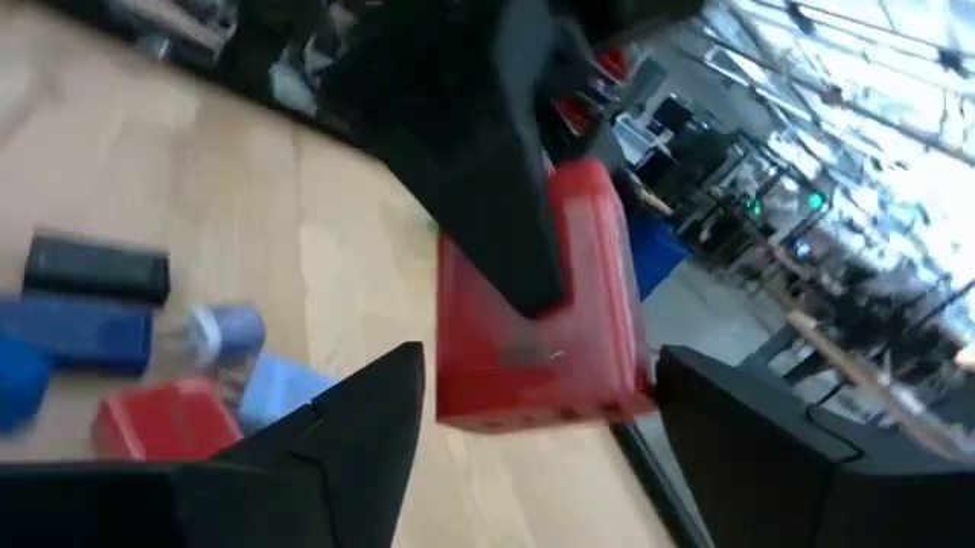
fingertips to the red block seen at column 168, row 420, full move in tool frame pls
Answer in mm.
In the end effector's own frame, reaching the red block seen at column 168, row 420 takes a move of 151 mm to the left, 77 mm down and 81 mm forward.
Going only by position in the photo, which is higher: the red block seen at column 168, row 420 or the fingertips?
The fingertips are higher in the photo.
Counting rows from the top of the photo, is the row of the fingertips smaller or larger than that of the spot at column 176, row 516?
The row number is smaller for the fingertips.
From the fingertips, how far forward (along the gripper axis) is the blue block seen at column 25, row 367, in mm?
Only counting the approach direction, the blue block seen at column 25, row 367 is forward of the fingertip plane by 69 mm.
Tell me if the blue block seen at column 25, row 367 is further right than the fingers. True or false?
False
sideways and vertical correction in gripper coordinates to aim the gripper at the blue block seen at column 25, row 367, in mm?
The sideways and vertical offset from the gripper's axis to the blue block seen at column 25, row 367 is 191 mm to the left and 44 mm down.
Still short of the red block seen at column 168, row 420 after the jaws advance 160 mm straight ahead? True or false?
False
